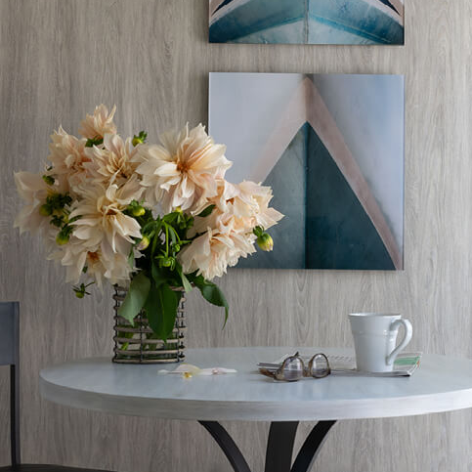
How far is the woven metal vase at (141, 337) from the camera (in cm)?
201.4
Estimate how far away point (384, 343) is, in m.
1.827
